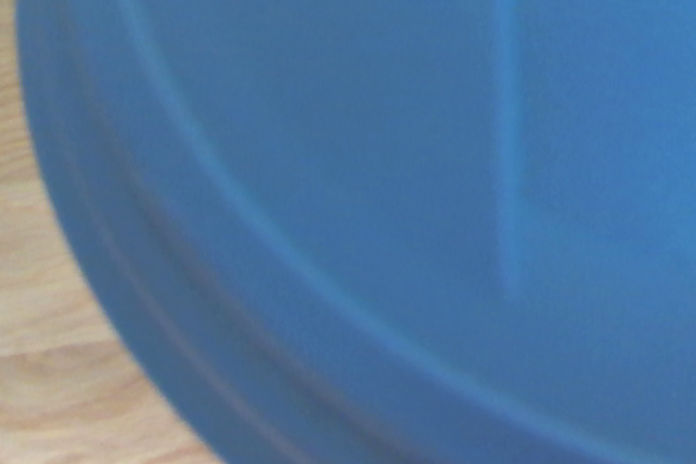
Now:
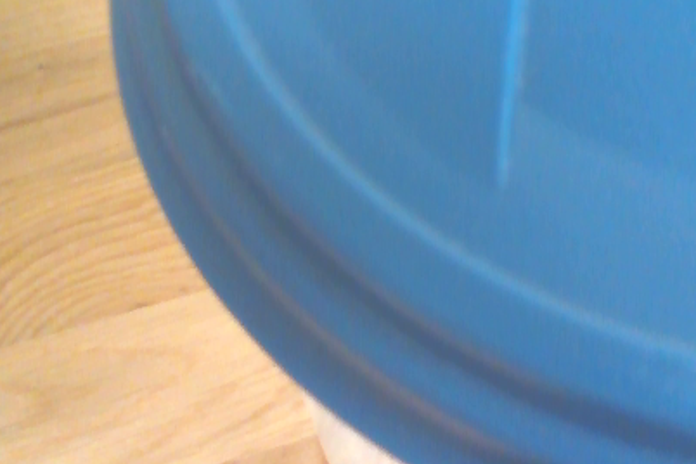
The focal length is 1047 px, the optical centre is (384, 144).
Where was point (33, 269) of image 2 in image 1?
out of view
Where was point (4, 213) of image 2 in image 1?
out of view
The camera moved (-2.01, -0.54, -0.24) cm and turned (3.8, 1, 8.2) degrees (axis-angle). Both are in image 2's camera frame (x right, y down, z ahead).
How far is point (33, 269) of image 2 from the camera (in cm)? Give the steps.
Match in image 1: out of view, so can't triangulate
Estimated depth: about 31.0 cm
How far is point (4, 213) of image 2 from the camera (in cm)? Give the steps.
Match in image 1: out of view, so can't triangulate
Estimated depth: about 31.8 cm
